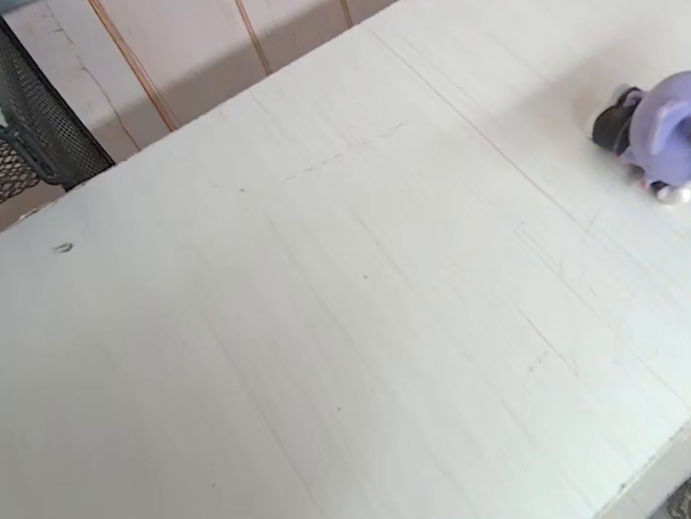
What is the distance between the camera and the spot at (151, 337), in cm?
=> 20.8 centimetres
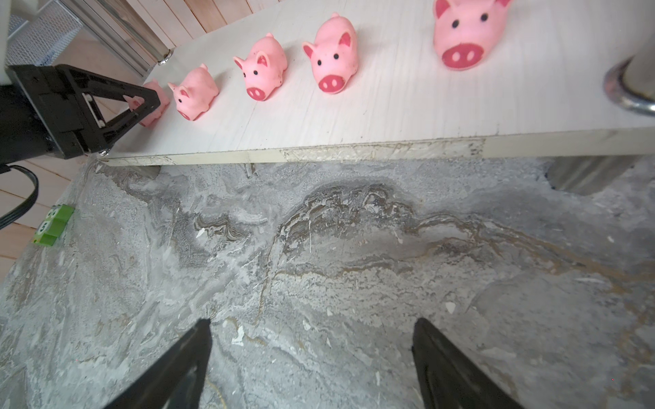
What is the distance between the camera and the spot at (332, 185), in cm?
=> 21.1 centimetres
